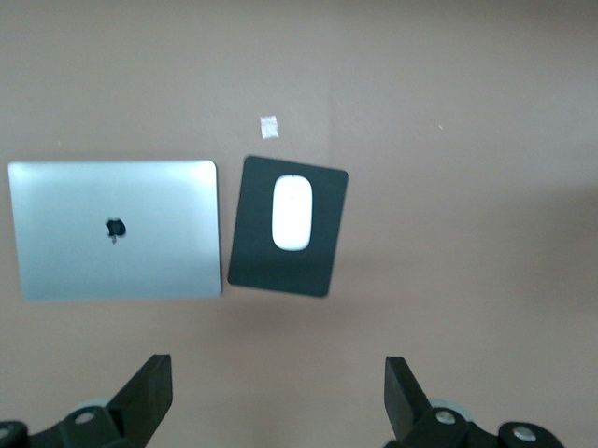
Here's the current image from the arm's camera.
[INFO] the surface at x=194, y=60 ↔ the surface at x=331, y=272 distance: 38.2 centimetres
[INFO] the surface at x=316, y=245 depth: 57.4 centimetres
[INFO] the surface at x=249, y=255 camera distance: 57.2 centimetres
